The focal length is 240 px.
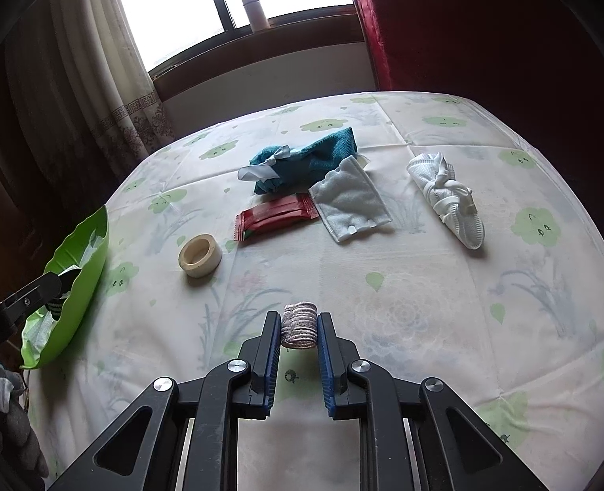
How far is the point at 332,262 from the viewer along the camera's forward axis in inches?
6.39

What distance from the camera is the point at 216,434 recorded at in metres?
0.043

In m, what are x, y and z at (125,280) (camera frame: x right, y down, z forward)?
(-0.181, 0.034, 0.201)

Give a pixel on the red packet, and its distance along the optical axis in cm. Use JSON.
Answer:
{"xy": [276, 222], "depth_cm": 19.0}

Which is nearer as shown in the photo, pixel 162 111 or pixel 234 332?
pixel 234 332

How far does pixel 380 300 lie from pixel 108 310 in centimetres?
24.6

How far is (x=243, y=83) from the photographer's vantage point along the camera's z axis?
71.2 cm

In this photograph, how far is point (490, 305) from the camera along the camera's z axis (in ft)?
0.369

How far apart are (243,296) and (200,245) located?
67mm

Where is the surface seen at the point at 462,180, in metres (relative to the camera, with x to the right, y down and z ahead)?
(0.150, -0.063, 0.187)

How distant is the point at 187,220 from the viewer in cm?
23.9

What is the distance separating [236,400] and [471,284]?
0.472 feet

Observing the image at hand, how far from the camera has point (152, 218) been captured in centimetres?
26.6

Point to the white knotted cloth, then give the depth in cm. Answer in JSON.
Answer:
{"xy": [449, 199], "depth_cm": 14.5}

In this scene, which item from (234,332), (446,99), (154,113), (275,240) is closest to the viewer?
(234,332)

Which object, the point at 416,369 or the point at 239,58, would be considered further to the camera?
the point at 239,58

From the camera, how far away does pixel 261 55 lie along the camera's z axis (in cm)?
63.8

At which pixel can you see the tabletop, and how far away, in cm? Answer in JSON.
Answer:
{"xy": [434, 304], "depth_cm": 12.5}

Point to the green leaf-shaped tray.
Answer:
(83,276)

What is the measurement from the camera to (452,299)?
0.405 ft

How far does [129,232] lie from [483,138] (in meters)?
0.479

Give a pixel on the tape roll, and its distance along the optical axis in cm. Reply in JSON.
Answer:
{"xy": [199, 255], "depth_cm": 19.4}

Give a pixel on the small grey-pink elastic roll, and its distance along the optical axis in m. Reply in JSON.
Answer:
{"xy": [300, 329], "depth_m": 0.112}
